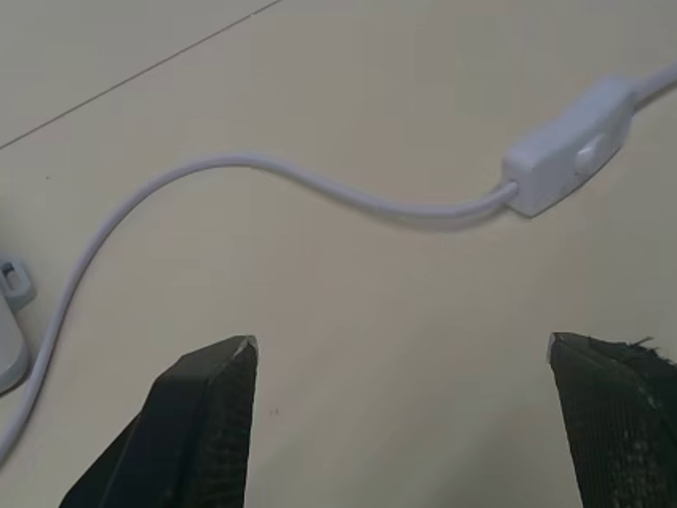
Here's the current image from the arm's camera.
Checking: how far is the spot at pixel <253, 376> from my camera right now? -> 10.3 cm
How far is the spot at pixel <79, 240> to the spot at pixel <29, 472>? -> 8.9 cm
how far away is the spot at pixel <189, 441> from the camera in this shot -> 6.7 cm
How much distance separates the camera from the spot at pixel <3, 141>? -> 28.2 cm
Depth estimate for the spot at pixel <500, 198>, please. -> 21.4 cm
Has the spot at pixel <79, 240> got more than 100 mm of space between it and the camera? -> Yes
